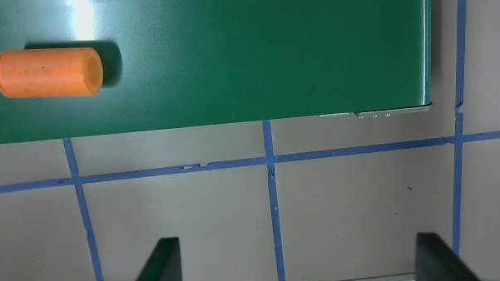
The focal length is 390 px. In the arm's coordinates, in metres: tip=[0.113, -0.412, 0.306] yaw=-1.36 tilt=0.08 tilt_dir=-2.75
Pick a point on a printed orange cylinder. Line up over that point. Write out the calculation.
Printed orange cylinder: pixel (53, 71)
Spot straight below the gripper: (275, 116)
Gap right in the picture ≈ -0.202 m
Gap up in the picture ≈ 0.056 m
Picture right, in the arm's axes = (cos(yaw), sin(yaw)) = (cos(-1.36), sin(-1.36)) = (0.209, -0.978)
Picture up, in the arm's axes = (-sin(yaw), cos(yaw)) = (0.978, 0.209)
Move = gap right · picture right + gap up · picture up = -0.202 · (0.209, -0.978) + 0.056 · (0.978, 0.209) = (0.013, 0.209) m
Goal = tip + move = (0.113, -0.412) + (0.013, 0.209) = (0.126, -0.203) m
Length of the move = √(0.013² + 0.209²) = 0.209 m
Lined up to begin with (within 0.02 m)? 0.209 ≥ 0.02, so no
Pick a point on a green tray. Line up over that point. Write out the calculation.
Green tray: pixel (319, 37)
Spot straight below the gripper: (275, 116)
Gap right in the picture ≈ 0.045 m
Gap up in the picture ≈ 0.079 m
Picture right, in the arm's axes = (cos(yaw), sin(yaw)) = (cos(-1.36), sin(-1.36)) = (0.209, -0.978)
Picture up, in the arm's axes = (-sin(yaw), cos(yaw)) = (0.978, 0.209)
Move = gap right · picture right + gap up · picture up = 0.045 · (0.209, -0.978) + 0.079 · (0.978, 0.209) = (0.087, -0.027) m
Goal = tip + move = (0.113, -0.412) + (0.087, -0.027) = (0.200, -0.439) m
Length of the move = √(0.087² + (-0.027)²) = 0.091 m
Lined up to begin with (within 0.02 m)? 0.091 ≥ 0.02, so no
